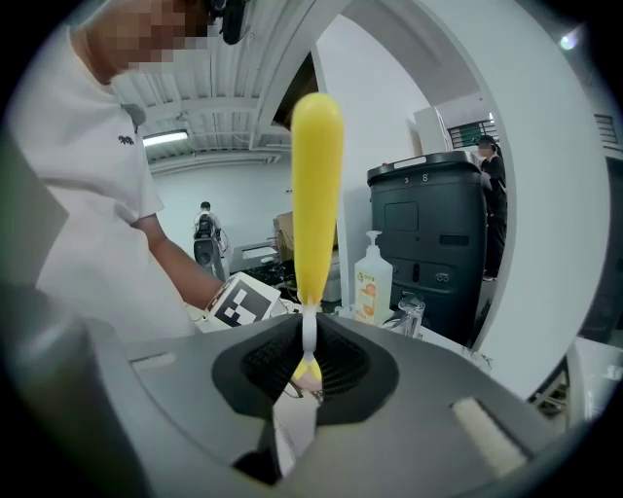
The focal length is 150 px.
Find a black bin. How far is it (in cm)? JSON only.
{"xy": [429, 211], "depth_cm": 48.9}
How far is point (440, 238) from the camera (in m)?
0.475
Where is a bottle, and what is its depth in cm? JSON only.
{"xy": [373, 272], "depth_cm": 36.8}
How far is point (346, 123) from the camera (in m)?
0.824
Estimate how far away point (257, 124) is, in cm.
186.2
